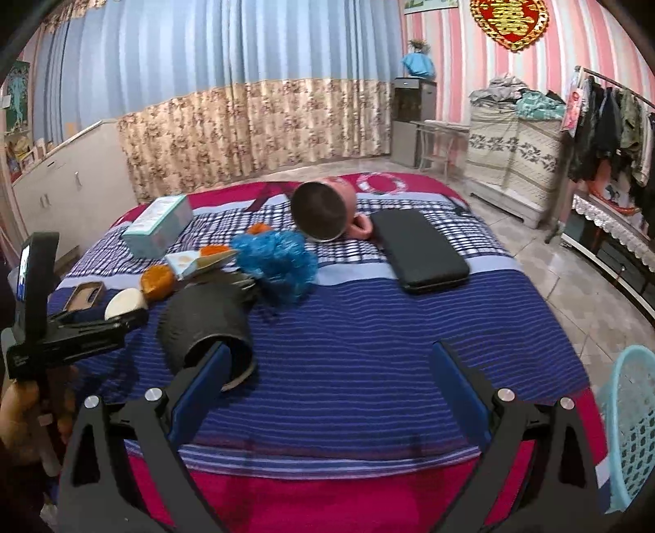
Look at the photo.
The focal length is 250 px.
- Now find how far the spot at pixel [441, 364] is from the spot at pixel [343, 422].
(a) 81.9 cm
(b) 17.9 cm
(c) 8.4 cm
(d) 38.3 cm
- c
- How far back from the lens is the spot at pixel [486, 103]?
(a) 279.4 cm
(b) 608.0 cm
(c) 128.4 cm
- c
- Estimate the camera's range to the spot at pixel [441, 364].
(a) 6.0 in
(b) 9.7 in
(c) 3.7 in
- c
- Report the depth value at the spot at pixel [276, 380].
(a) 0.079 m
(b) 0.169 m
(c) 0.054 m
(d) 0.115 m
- b
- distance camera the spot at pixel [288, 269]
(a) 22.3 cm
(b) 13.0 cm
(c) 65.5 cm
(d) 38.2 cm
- a
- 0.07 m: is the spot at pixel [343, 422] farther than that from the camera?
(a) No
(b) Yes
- b
